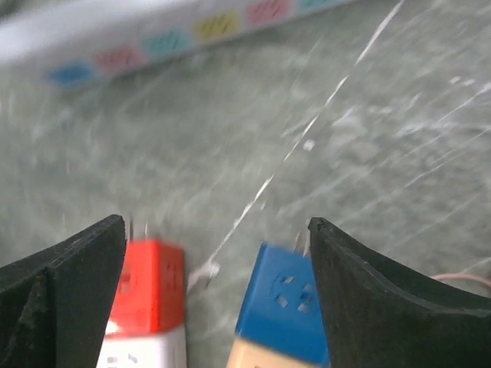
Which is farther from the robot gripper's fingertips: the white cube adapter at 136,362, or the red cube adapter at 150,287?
The white cube adapter
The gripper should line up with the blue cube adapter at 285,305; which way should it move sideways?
Right
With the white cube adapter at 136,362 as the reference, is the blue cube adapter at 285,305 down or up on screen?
Up
